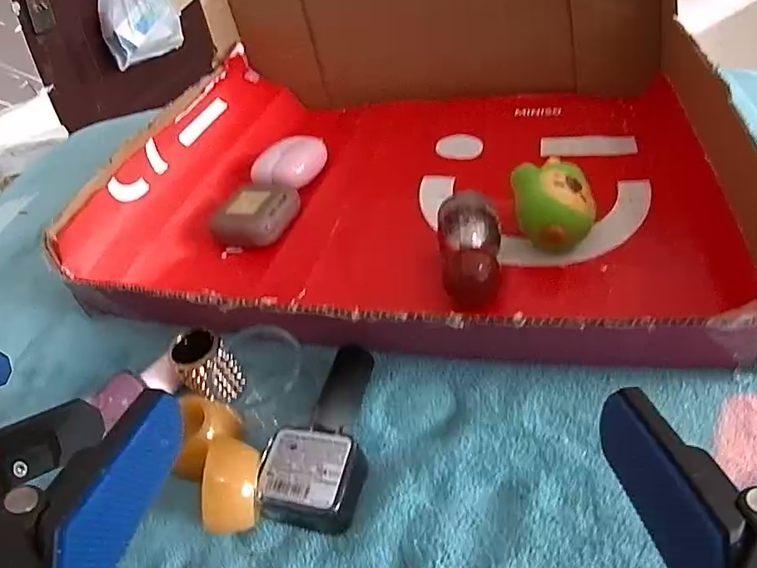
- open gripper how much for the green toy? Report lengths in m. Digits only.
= 0.04
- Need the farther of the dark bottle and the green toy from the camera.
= green toy
